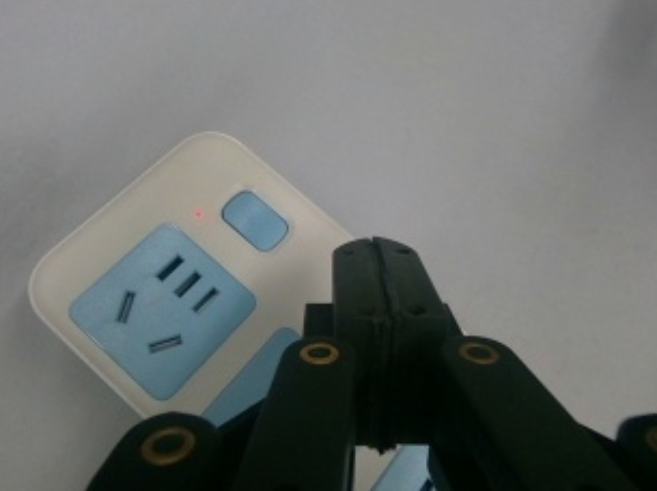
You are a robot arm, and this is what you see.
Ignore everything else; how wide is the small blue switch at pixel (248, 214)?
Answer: 1.2 centimeters
